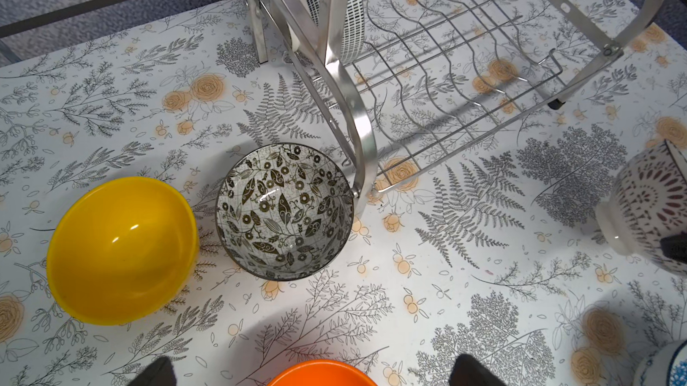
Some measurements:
<question>quick check: the white lattice bowl at pixel (x=354, y=25) left or right of the tool tip</question>
<answer>Right</answer>
<question>Gripper needs to go left or right to reach the yellow bowl at pixel (x=122, y=248)?</question>
<answer>Left</answer>
<question>you're the gripper. is the dark floral bowl at pixel (x=284, y=211) less than 40 centimetres from your fingertips?</question>
<answer>Yes</answer>
<question>What distance along the pointing axis separates the jaws from the yellow bowl at pixel (x=122, y=248)?</question>
<answer>Approx. 16 centimetres</answer>
<question>For the gripper to line up with the white lattice bowl at pixel (x=354, y=25), what vertical move in the end effector's frame is needed?</question>
<answer>Up 11 centimetres</answer>
